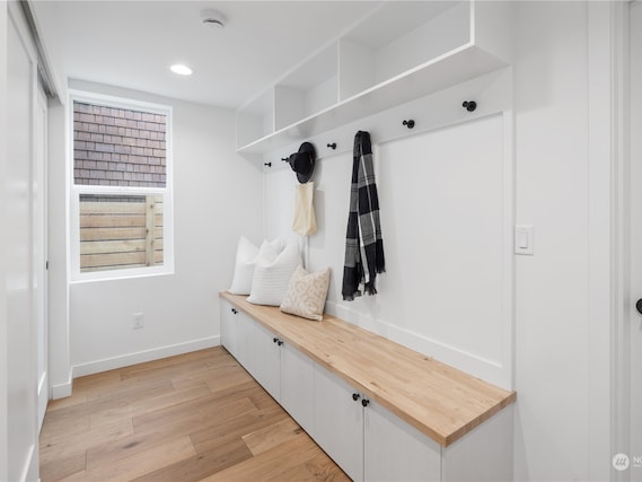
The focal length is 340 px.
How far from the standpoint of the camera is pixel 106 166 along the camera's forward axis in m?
3.02

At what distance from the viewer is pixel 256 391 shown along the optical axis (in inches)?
102

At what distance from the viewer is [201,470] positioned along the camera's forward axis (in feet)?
5.93

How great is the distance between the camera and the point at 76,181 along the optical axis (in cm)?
291

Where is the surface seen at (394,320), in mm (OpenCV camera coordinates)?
(455, 486, 2076)

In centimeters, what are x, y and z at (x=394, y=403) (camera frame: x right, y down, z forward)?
(30, 67, 139)

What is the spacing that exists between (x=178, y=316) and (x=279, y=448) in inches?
71.2

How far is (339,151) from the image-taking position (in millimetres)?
2457

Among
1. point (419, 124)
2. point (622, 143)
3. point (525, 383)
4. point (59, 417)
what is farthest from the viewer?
point (59, 417)

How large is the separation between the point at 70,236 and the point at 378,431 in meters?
2.83

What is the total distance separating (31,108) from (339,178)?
1705 millimetres

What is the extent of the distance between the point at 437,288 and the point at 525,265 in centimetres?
48

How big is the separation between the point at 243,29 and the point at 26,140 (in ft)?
4.13

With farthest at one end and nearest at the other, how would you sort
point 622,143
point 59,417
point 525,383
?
point 59,417, point 525,383, point 622,143

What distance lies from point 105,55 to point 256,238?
1.94 m

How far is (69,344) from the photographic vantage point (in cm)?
281

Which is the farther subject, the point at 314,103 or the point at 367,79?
the point at 314,103

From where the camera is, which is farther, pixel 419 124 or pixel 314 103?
pixel 314 103

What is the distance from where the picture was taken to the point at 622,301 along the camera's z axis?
1.21m

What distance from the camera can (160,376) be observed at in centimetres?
287

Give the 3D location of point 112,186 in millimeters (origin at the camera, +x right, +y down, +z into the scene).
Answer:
(-1809, -472, 3038)

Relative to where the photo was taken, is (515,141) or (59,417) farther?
(59,417)

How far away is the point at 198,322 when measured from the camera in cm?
339
